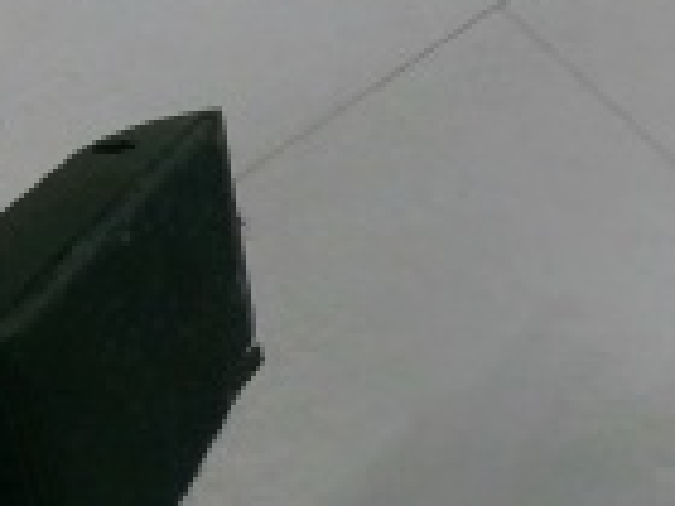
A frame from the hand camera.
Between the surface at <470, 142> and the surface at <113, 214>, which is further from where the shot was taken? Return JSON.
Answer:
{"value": "surface at <470, 142>"}
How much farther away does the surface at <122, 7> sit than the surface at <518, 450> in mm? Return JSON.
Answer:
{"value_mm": 48}
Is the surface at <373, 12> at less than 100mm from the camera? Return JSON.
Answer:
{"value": false}
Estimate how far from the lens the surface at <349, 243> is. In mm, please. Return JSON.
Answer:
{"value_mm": 150}
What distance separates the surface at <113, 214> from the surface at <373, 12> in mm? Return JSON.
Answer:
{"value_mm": 94}
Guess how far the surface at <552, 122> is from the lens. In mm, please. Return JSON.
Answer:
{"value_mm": 153}
